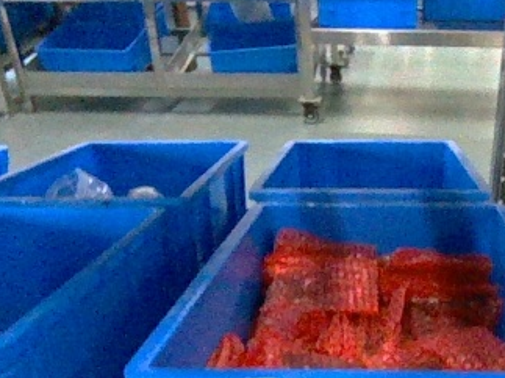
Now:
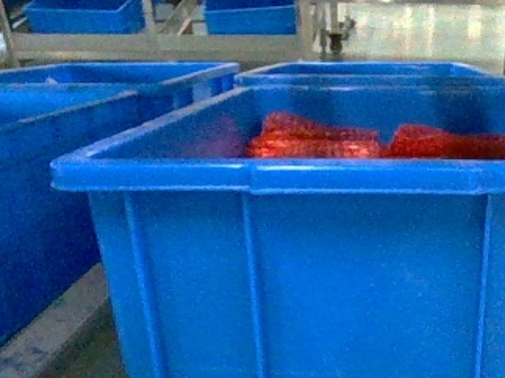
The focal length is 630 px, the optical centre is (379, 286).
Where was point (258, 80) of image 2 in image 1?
[270, 195]
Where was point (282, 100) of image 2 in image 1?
[292, 217]
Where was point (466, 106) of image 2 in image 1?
[455, 222]
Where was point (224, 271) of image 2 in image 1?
out of view
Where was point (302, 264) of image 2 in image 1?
out of view
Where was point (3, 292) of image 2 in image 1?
out of view
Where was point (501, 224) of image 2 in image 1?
out of view
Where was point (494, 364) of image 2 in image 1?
out of view
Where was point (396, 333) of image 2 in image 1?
out of view
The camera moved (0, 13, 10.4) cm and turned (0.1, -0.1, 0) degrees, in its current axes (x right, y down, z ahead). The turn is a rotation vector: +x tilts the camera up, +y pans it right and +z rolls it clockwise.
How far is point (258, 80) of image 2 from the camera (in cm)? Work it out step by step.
Match in image 1: (270, 195)
Lens distortion: small
Without the rotation = (270, 195) rotated by (-0.1, 0.1, 0) degrees = (271, 196)
Parallax in y = 196 - 80 = 116 px
Pixels from centre = 196 - 286 = -90 px
Depth = (focal length · move down - pixels from centre · move ahead) / parallax = (630 · 13 - (-90) · 10.4) / 116 = (8190 - (-936)) / 116 = 9126 / 116 = 78.7 cm
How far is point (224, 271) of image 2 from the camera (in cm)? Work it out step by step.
Match in image 1: out of view, so can't triangulate
Depth by eye ≈ 36.0 cm
